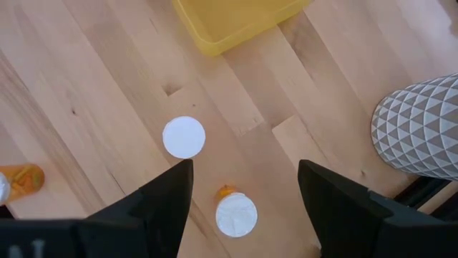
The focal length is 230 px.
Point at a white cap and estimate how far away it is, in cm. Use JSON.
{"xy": [236, 210], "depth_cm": 24.6}
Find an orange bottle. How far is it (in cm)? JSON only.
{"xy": [21, 176], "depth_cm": 24.9}
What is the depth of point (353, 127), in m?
0.34
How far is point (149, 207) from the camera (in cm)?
6.2
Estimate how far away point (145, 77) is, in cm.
30.5
